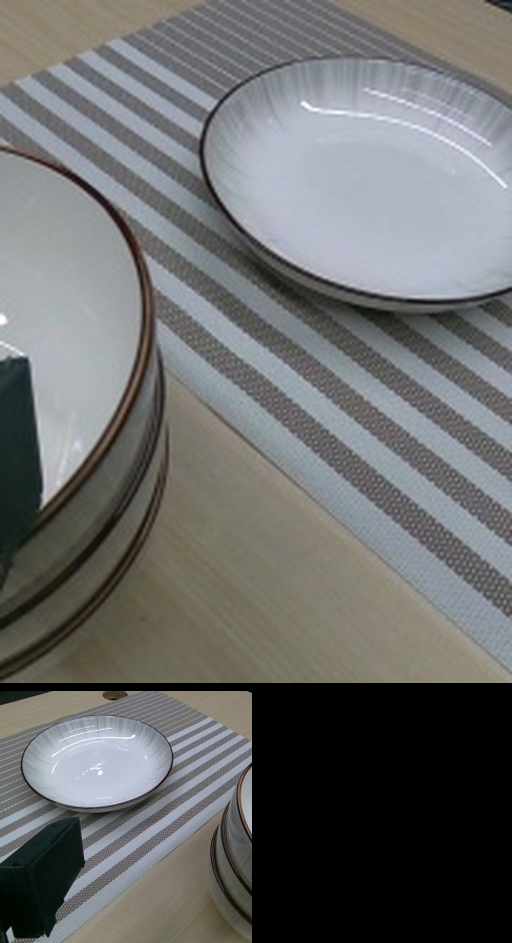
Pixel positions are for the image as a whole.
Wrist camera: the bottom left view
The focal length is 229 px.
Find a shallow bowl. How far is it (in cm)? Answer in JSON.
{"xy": [96, 758], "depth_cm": 31.3}
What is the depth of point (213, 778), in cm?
31.5
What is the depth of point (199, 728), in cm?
39.3
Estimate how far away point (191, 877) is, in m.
0.223
